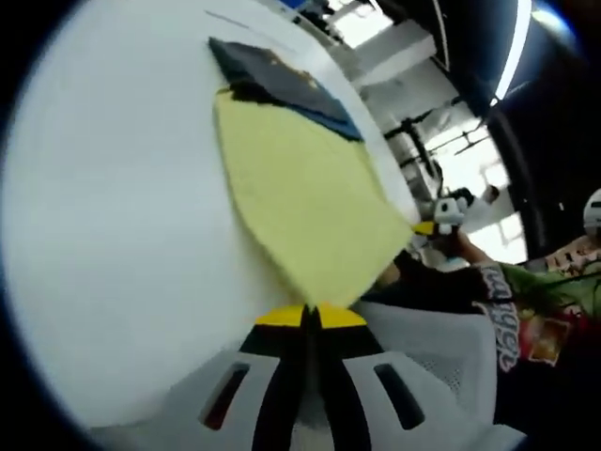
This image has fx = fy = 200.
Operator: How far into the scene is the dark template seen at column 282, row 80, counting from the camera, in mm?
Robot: About 258 mm from the camera.
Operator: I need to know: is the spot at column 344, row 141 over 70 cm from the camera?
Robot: No
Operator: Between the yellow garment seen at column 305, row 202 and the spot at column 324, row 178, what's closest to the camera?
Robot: The yellow garment seen at column 305, row 202 is closer to the camera.
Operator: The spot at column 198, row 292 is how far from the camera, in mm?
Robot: Estimated at 103 mm.
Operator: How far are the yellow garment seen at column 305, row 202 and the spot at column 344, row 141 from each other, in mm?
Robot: About 214 mm.
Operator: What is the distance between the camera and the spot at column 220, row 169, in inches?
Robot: It's about 5.7 in away.
